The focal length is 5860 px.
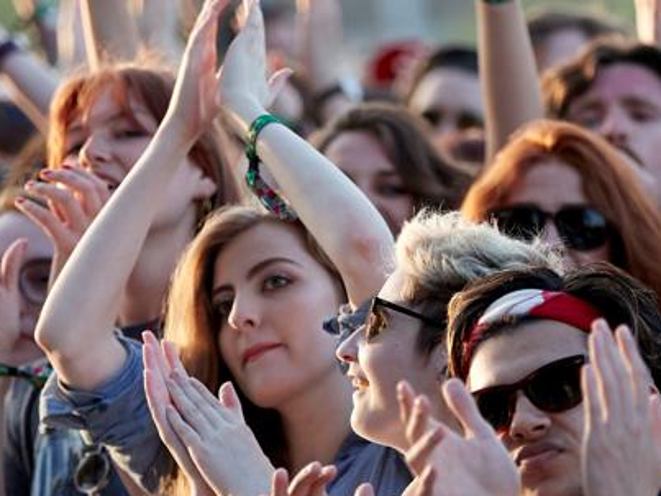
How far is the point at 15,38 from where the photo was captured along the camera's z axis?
15.9 metres

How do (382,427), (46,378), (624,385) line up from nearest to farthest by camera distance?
(624,385) → (382,427) → (46,378)

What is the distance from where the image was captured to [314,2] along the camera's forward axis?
19205 millimetres

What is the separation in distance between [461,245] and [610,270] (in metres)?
0.28

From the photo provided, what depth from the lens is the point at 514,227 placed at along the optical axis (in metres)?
11.5

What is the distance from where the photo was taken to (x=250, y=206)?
420 inches

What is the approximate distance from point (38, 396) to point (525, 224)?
3.34 ft

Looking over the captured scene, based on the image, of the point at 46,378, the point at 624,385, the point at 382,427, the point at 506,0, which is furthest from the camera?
the point at 506,0

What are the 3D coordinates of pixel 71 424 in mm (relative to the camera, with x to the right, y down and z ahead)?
(-464, 315, 10471)

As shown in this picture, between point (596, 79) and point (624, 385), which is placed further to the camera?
point (596, 79)

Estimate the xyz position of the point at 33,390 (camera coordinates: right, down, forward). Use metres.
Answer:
(-0.58, 0.28, 11.44)

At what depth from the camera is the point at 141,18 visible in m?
18.0

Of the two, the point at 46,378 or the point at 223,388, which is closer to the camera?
the point at 223,388

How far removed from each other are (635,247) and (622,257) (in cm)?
3

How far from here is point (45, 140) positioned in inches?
533

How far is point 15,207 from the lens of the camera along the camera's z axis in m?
11.8

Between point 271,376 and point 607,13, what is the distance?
887cm

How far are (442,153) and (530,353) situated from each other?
5061mm

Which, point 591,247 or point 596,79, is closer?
point 591,247

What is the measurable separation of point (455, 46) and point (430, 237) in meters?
8.54

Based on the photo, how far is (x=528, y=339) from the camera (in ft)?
27.2

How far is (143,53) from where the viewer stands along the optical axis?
12.9 metres

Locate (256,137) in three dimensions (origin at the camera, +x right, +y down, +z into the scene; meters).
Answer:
(-0.14, -0.20, 10.78)
